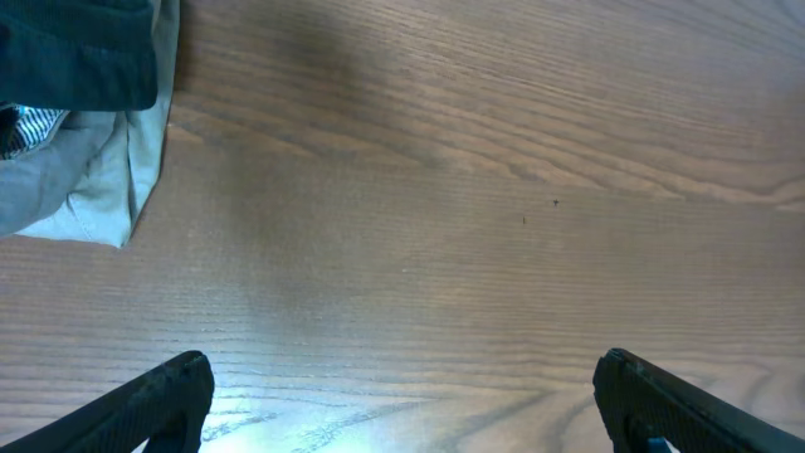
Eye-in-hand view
- How far to the left or right of where the gripper is pointing is the dark cloth at x=77, y=48?
a. left: 6in
b. right: 6in
- a.
- Along the approach vector, what's the offset from the TCP to the dark cloth at x=77, y=48?
a. 3in
b. 5in
- b.
